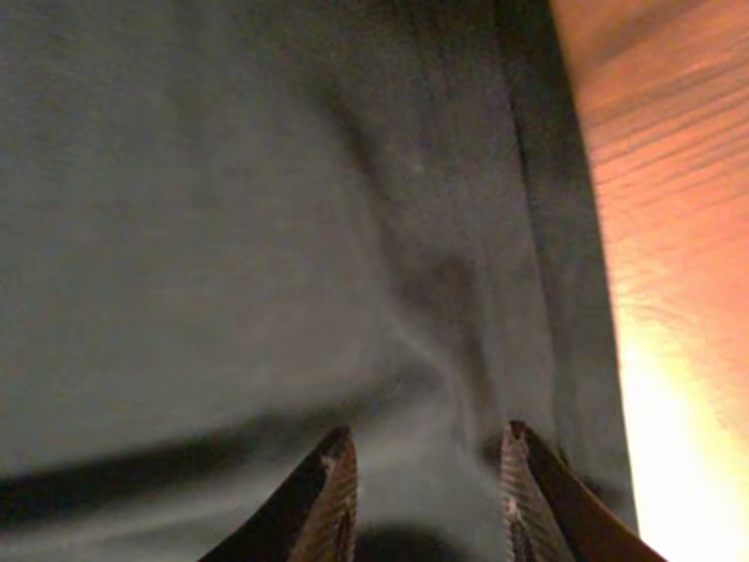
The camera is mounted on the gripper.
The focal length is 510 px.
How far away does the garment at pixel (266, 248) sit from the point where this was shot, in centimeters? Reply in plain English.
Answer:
The range from the camera to the garment is 15.6 cm.
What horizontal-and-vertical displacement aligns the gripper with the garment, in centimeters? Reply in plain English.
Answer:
The lateral and vertical move bringing the gripper in line with the garment is 5.0 cm to the left and 1.5 cm up.
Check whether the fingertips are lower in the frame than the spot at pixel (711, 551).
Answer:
No.
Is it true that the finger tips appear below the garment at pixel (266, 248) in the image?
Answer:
Yes.
